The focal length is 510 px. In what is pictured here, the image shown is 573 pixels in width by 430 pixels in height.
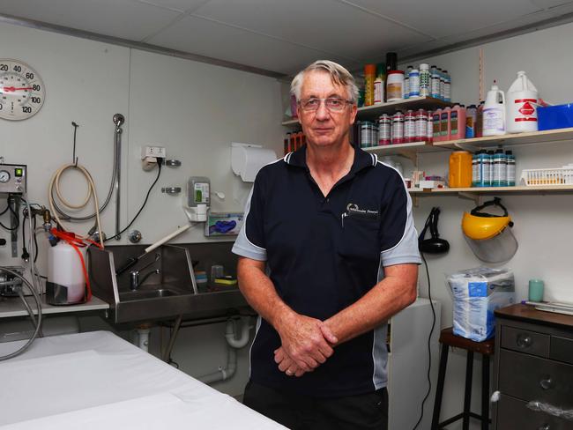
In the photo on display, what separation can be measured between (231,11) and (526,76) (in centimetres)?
155

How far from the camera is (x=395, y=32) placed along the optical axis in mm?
2721

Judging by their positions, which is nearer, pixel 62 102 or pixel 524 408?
pixel 524 408

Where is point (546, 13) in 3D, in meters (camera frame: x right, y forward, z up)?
(1.26, 2.46, 0.98)

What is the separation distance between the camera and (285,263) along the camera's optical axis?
1609 mm

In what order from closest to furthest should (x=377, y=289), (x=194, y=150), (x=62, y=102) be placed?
(x=377, y=289)
(x=62, y=102)
(x=194, y=150)

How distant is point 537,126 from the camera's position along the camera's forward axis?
2.38 metres

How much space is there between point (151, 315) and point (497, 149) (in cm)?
200

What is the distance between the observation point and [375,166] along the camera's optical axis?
163cm

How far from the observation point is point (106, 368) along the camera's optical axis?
5.56 ft

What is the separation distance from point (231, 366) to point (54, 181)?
5.32ft

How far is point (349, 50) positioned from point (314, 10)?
65 cm

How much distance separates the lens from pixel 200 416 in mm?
1295

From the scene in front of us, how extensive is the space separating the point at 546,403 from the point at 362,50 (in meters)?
2.10

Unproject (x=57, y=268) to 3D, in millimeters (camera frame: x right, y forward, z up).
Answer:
(-1080, 2402, -252)

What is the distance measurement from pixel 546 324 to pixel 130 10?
2402mm

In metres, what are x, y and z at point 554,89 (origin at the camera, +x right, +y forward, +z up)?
(1.35, 2.57, 0.63)

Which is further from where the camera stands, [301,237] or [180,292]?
[180,292]

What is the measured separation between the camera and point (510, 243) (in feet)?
8.96

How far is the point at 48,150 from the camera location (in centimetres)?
267

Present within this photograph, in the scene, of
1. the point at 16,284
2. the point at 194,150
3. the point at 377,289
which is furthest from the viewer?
the point at 194,150

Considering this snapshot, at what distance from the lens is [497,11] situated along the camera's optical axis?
7.96 feet

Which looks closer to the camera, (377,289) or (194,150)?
(377,289)
